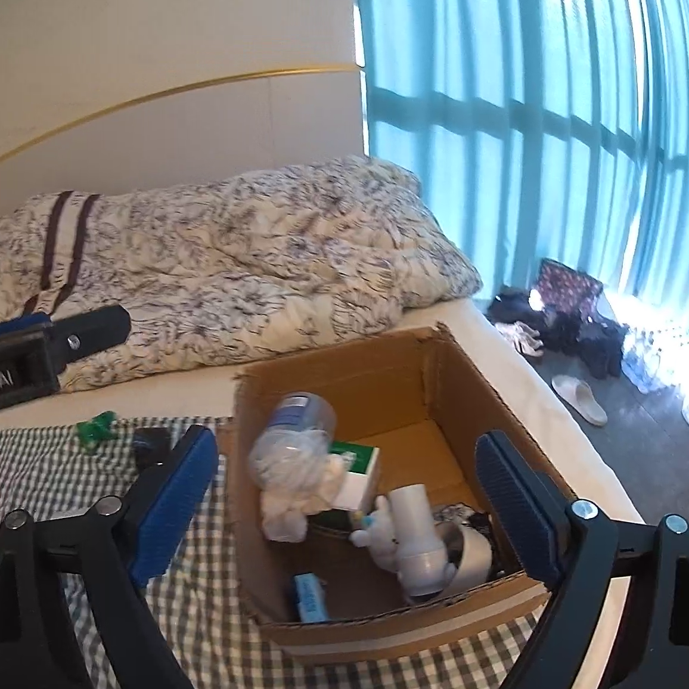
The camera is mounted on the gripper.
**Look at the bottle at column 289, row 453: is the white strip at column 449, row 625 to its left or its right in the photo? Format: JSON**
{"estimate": "right"}

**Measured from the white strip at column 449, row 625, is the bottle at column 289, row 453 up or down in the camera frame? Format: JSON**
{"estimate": "up"}

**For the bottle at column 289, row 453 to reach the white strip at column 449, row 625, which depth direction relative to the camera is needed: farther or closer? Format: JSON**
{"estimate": "closer"}

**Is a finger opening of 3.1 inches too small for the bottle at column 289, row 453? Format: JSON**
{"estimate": false}

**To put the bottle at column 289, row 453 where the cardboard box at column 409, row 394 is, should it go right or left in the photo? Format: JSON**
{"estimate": "right"}

